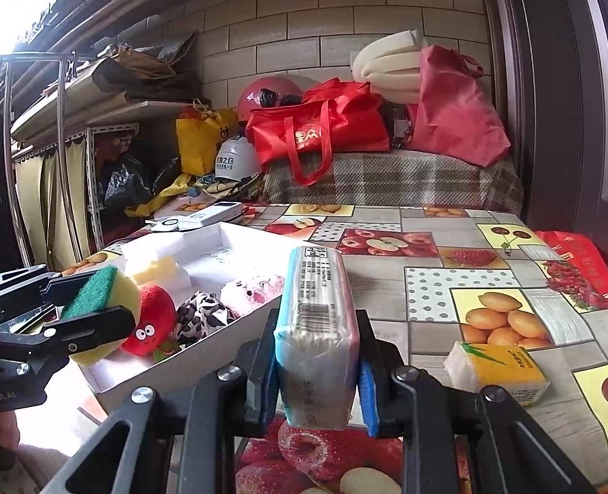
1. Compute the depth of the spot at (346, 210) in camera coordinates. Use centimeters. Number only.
67.2
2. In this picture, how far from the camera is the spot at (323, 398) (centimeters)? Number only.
9.3
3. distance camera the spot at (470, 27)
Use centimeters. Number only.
77.3
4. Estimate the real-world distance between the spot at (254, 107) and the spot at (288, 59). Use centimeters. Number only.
34.0
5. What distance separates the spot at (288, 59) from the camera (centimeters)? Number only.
103.1
